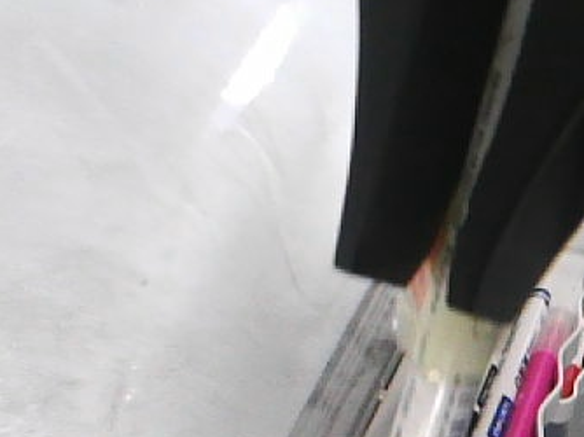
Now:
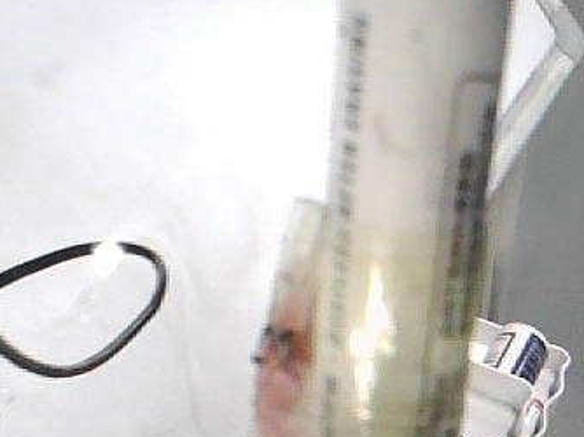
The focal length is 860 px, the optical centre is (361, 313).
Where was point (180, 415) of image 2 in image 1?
[283, 282]
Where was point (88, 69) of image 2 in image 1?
out of view
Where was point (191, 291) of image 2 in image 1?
[273, 173]
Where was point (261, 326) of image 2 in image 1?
[340, 195]
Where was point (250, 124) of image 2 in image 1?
[303, 14]
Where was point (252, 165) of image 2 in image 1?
[310, 52]
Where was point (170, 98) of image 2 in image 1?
[228, 1]
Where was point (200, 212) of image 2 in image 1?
[271, 102]
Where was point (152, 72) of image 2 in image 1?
out of view
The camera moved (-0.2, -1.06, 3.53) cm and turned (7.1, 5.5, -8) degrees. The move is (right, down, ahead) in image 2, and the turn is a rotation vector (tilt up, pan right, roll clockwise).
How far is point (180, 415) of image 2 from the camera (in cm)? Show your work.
Match in image 1: (283, 282)
Lens distortion: small
With the camera's turn undone = (283, 282) rotated by (-7.1, -5.5, 8) degrees = (196, 372)
Parallax in y = 372 - 415 = -43 px
Pixels from centre = 372 - 313 = 59 px
Depth = (focal length × move down - pixels from centre × move ahead) / parallax = (860 × (-1.06) - 59 × 3.53) / (-43) = (-911.6 - 208.27) / (-43) = -1119.87 / (-43) = 26.0 cm
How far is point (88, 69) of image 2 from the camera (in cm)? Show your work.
Match in image 1: out of view, so can't triangulate
Depth by eye ≈ 27.6 cm
